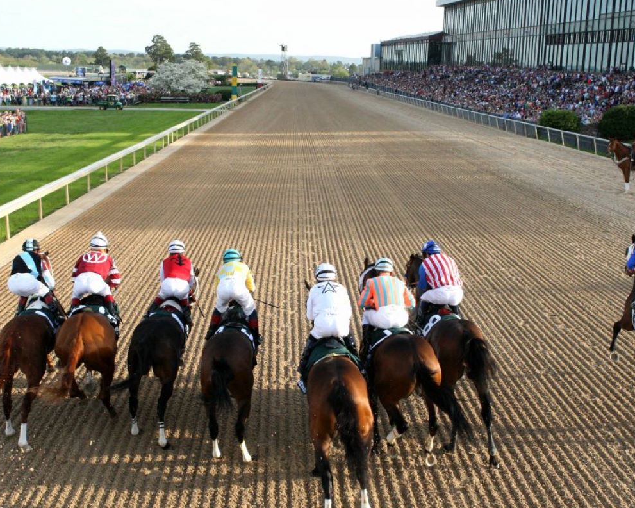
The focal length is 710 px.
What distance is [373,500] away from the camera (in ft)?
16.7

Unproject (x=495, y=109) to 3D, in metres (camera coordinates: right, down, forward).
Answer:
(9.71, -7.89, 38.41)

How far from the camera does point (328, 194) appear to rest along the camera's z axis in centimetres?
1664

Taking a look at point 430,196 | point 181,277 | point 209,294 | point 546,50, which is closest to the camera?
point 181,277

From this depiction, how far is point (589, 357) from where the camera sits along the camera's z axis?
7.50 meters

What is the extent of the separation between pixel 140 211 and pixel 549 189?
9758 mm

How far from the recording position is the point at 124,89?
59897mm

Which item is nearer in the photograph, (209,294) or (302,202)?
(209,294)

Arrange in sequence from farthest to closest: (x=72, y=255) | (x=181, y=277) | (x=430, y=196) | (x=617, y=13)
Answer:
(x=617, y=13)
(x=430, y=196)
(x=72, y=255)
(x=181, y=277)

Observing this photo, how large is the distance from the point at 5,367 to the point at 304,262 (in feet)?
18.4

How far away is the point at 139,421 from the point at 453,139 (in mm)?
23166

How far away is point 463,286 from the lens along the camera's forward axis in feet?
32.5

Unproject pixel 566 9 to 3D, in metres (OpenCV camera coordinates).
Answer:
(17.00, -16.73, 48.19)

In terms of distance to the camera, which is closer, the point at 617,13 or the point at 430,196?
the point at 430,196

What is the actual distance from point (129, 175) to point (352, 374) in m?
15.4

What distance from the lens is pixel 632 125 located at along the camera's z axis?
2638cm

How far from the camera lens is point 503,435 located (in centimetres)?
596

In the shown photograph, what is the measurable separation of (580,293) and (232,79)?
54629mm

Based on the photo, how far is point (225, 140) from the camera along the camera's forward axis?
2685 cm

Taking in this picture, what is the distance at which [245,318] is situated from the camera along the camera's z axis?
19.9ft

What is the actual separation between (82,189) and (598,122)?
2048 centimetres

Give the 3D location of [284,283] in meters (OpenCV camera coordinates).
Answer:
(-0.46, 0.42, 9.99)

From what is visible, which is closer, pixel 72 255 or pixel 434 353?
pixel 434 353
